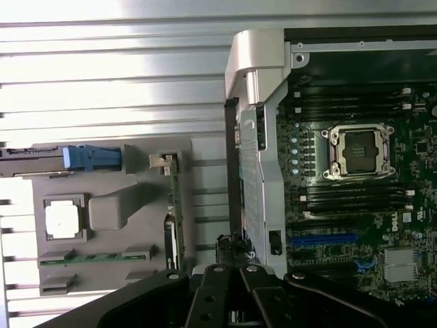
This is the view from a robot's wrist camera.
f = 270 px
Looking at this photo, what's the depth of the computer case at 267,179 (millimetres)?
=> 212 millimetres
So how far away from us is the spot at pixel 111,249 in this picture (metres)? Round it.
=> 0.37 metres
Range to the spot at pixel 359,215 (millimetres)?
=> 368 millimetres
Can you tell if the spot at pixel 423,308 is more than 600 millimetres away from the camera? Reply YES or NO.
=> NO
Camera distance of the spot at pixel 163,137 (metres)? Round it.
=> 0.37 metres
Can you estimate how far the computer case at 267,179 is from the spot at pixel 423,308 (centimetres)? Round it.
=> 35 centimetres
